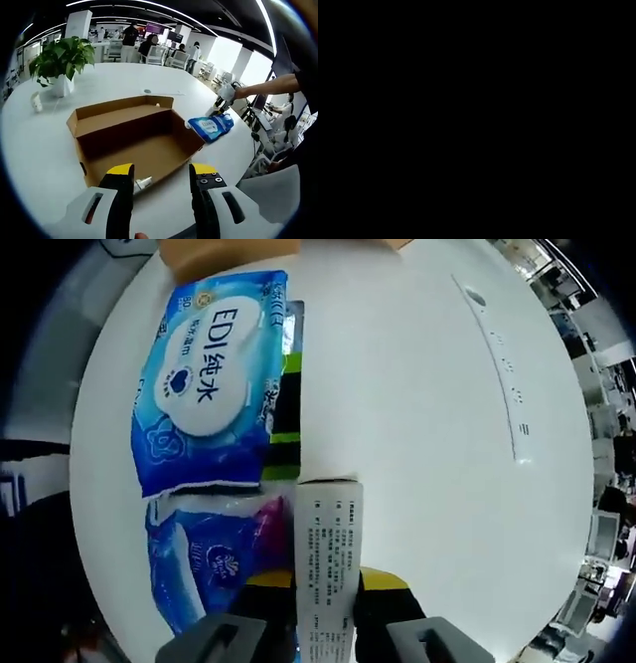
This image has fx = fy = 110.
What's the as-the-crow-flies distance from the open brown cardboard shoe box located at (132, 137) to point (188, 78) (m)? Roughly is fine. Number only.
Answer: 0.89
What's the as-the-crow-flies distance from point (166, 151) to point (220, 100) (m)? Roughly is fine. Number only.
Answer: 0.40
What's the as-the-crow-flies distance from point (156, 112) to point (216, 105) (m)? Roughly is fine. Number only.
Answer: 0.39
What's the as-the-crow-flies distance from point (204, 70) to point (176, 196) (m)? Roughly is fine. Number only.
Answer: 4.84
Can you tell how far point (188, 78) is from the camera (m)? Roughly is fine. Number only.
Answer: 0.98
